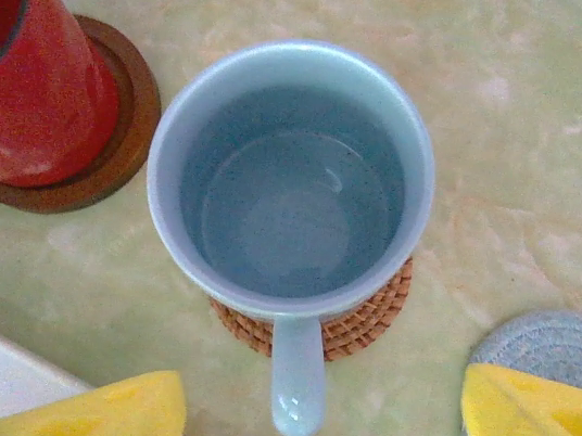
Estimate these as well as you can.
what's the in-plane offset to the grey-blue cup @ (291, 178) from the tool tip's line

Left 0.014 m, up 0.002 m.

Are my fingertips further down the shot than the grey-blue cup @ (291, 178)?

Yes.

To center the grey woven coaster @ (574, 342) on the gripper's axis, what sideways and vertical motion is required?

Right 0.130 m, down 0.072 m.

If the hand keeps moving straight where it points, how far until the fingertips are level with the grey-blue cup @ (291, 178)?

Approximately 0.137 m.

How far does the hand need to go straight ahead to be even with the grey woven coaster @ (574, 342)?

Approximately 0.098 m.

